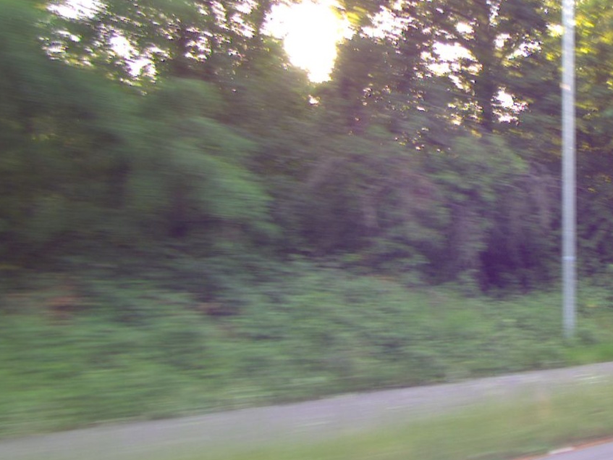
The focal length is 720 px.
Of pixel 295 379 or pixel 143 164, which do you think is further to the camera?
pixel 143 164

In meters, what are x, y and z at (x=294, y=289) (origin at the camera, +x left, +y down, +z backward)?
(0.16, 0.91, -11.60)

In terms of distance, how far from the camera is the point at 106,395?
26.6 feet

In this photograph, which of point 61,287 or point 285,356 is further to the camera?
point 61,287

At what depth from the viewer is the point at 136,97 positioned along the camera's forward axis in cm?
1076

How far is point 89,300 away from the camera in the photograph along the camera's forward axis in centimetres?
1094

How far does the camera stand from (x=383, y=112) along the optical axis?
15.1 metres

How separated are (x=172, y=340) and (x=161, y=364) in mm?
721

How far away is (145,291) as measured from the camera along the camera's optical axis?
35.0 feet

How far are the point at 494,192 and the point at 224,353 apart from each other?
8.10 meters

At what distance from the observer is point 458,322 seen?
1138 cm

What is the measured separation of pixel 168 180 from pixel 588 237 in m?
12.2

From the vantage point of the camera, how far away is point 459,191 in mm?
14859

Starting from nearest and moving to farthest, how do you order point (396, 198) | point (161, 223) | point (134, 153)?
point (134, 153), point (396, 198), point (161, 223)

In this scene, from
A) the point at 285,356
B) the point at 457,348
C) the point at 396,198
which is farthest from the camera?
the point at 396,198

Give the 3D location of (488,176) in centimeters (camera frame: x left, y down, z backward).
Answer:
(-380, -109, -1474)

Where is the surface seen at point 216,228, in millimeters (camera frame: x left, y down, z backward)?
(1573, -8, -13560)

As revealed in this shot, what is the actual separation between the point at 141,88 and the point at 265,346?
4.00m

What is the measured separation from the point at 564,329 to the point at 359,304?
4.07 meters

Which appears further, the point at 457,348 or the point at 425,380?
the point at 457,348

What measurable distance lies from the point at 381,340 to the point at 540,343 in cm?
327

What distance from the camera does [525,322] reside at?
512 inches

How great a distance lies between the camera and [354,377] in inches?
377
